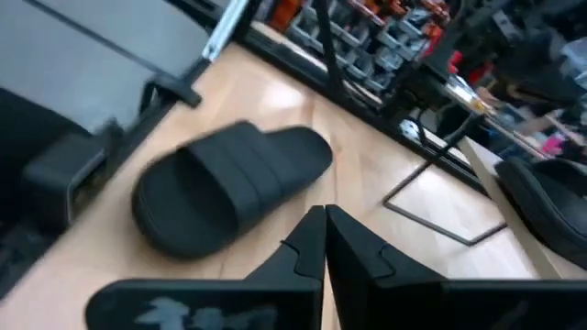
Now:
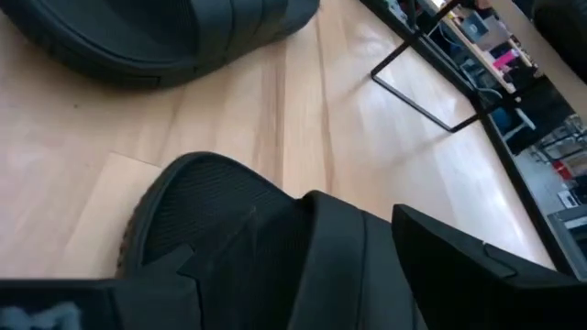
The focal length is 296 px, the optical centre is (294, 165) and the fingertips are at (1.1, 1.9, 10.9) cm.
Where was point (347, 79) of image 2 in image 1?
[359, 210]
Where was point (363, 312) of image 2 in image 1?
out of view
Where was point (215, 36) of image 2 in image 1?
[250, 217]
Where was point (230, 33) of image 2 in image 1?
[260, 209]
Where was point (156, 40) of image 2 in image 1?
[213, 225]
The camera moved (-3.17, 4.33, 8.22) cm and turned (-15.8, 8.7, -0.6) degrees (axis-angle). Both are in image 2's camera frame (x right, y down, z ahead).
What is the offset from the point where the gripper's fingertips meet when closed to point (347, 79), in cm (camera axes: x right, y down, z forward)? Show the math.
Same point in image 1: (359, 210)
Lens distortion: small
With the camera's turn undone = (359, 210) rotated by (15.8, -8.7, 0.6) degrees = (313, 128)
Parallax in y = 128 - 79 = 49 px
Pixels from centre = 128 - 165 = -37 px
Depth = (focal length * move down - pixels from centre * move ahead) / parallax = (296 * 4.33 - (-37) * 8.22) / 49 = (1281.68 - (-304.14)) / 49 = 1585.82 / 49 = 32.4 cm
Right of the camera = (x - centre x) * depth / focal length = (347 - 294) * 32.4 / 296 = 5.8 cm
Down from the camera = (y - centre y) * depth / focal length = (79 - 165) * 32.4 / 296 = -9.4 cm
From the fingertips = (right, down, depth) - fingertips = (5.8, -9.4, 32.4) - (1.1, 1.9, 10.9) = (4.7, -11.3, 21.5) cm
Would the fingertips close on that exact spot? no
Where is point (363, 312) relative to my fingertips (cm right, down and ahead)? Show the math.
Same point in image 1: out of view, so can't triangulate
Depth ~ 12.6 cm
Right of the camera = (x - centre x) * depth / focal length = (363 - 294) * 12.6 / 296 = 2.9 cm
Down from the camera = (y - centre y) * depth / focal length = (312 - 165) * 12.6 / 296 = 6.3 cm
From the fingertips = (right, down, depth) - fingertips = (2.9, 6.3, 12.6) - (1.1, 1.9, 10.9) = (1.8, 4.4, 1.7) cm
Would the fingertips close on that exact spot? no
